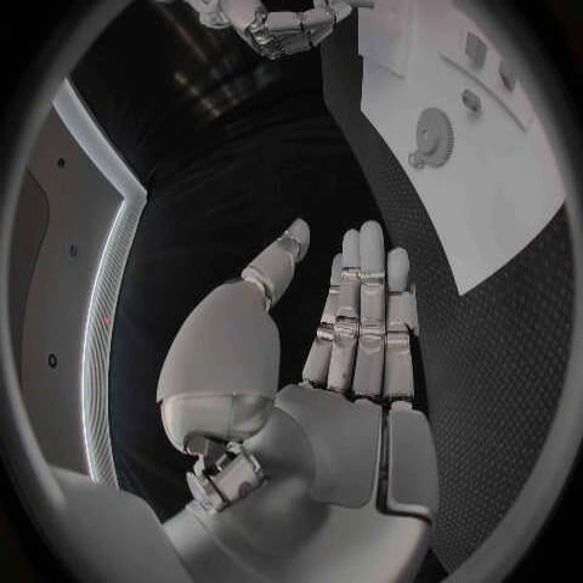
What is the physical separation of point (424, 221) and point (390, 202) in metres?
0.115

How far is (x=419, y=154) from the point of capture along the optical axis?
148mm

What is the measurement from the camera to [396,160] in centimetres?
22.5

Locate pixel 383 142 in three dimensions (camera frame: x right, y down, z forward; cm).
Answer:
(17.6, -23.2, 24.5)

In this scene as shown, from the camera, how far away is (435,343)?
20.9 centimetres

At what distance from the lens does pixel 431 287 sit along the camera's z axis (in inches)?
8.20

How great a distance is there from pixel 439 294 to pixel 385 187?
0.688 ft

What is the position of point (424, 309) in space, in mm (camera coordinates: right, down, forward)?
(232, 26, 237)

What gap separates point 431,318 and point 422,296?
0.122 ft

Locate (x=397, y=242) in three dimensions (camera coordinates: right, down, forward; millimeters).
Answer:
(218, -81, 300)

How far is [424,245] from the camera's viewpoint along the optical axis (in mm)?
210

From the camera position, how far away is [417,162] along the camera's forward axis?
15.6cm

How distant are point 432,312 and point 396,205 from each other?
0.575ft

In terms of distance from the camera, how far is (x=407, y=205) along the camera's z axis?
0.234 meters

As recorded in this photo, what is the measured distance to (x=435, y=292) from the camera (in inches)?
7.85

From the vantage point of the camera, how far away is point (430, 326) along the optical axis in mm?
221
